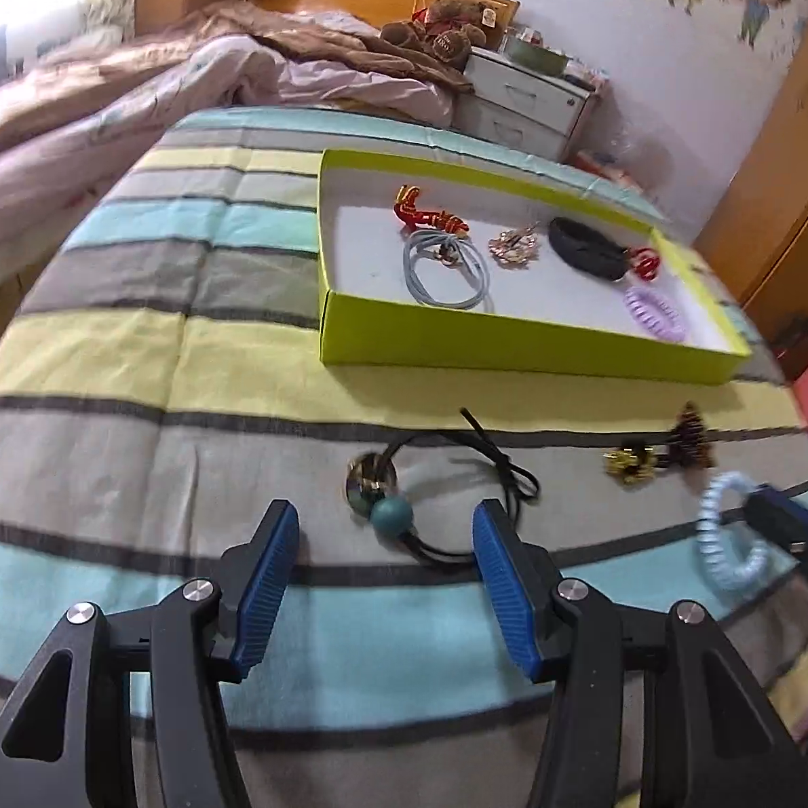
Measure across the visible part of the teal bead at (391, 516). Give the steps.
Physical span ≈ 1.3 cm
Edge pixels: (373, 526), (411, 507)
Span in pixels = √((411 − 373)² + (526 − 507)²) = 42 px
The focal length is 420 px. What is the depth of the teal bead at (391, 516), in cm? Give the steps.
Distance = focal length × physical span / span in pixels = 420 × 1.3 / 42 = 13.0 cm
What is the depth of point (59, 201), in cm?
38.2
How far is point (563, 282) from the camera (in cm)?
24.0
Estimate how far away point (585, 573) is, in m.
0.13
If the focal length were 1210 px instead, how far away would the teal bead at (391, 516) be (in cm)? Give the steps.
Distance = focal length × physical span / span in pixels = 1210 × 1.3 / 42 = 37.5 cm
